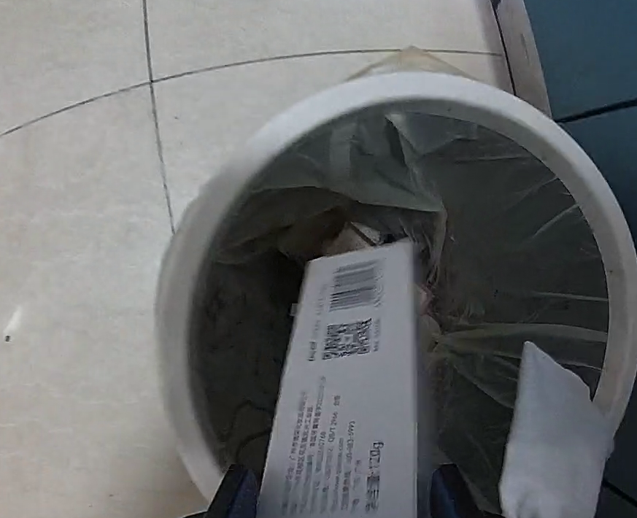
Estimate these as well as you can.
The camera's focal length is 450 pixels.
Please give distance of the white round trash bin seen at (622, 271) from the long white toothpaste box seen at (345, 446). Measure in metres.
=> 0.185 m
depth from camera for the long white toothpaste box seen at (345, 446)
Measure in metres.
=> 0.111 m
Say the depth of the white round trash bin seen at (622, 271). Measure in metres.
=> 0.199 m
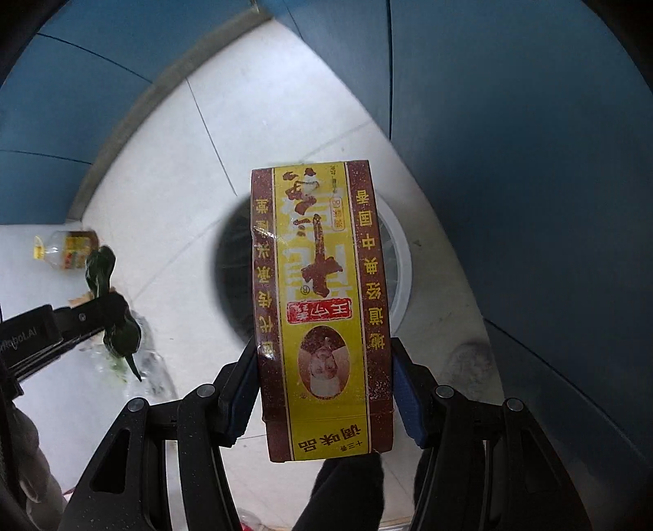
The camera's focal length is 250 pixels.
Please give distance of the yellow seasoning box seen at (322, 286) from the spot at (524, 187). Measure in metres.
=> 0.147 m
depth from camera for the yellow seasoning box seen at (322, 286)
Measure in metres.
=> 0.101 m
Say the depth of the spot at (351, 442). Measure in metres.
=> 0.089 m
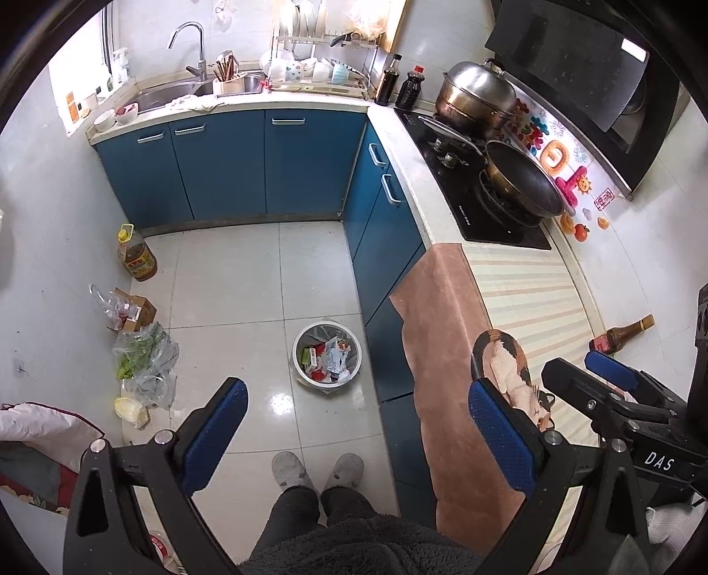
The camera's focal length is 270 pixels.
Please give distance of the oil jug seen at (136, 253) from the cardboard box seen at (140, 310). Measure in metres.
=> 0.301 m
depth from camera for the white round trash bin seen at (326, 355)
Measure in metres.
=> 1.029 m
Say the depth of the spot at (188, 330). Measure in metres.
=> 1.108 m
